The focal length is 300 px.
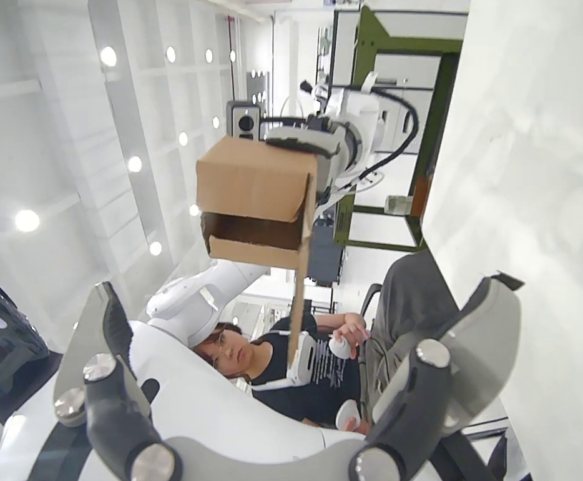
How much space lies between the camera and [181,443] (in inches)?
2.24

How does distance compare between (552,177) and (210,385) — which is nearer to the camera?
(552,177)

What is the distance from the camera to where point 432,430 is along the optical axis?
2.37 inches

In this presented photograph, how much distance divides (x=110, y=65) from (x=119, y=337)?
5.863 metres

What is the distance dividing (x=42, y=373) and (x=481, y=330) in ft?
2.003

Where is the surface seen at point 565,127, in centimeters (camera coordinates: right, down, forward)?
(25.7, -10.7, 27.6)

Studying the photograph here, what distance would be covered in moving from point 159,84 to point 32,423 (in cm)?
597.6

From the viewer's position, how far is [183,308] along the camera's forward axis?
565 millimetres

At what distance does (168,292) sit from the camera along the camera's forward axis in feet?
1.905

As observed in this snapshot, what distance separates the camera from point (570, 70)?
27.0 centimetres

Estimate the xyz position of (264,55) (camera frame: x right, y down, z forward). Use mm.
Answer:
(-601, -3921, 6445)

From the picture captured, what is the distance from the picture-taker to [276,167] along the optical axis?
0.194m

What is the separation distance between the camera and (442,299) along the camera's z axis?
2.179 feet

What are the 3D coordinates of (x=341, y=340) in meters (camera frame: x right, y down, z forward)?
(0.144, 0.295, 0.865)

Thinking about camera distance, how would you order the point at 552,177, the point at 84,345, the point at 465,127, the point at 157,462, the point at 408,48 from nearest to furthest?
the point at 157,462 < the point at 84,345 < the point at 552,177 < the point at 465,127 < the point at 408,48

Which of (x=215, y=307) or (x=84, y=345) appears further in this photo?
(x=215, y=307)

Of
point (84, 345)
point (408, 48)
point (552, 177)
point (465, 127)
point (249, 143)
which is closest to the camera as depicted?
point (84, 345)

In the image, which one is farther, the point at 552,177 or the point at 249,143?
the point at 552,177

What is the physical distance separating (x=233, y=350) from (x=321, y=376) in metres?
0.278

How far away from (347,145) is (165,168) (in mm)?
5901

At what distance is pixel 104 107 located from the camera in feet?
14.379

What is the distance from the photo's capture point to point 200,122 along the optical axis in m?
6.352

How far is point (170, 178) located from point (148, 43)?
7.272 ft
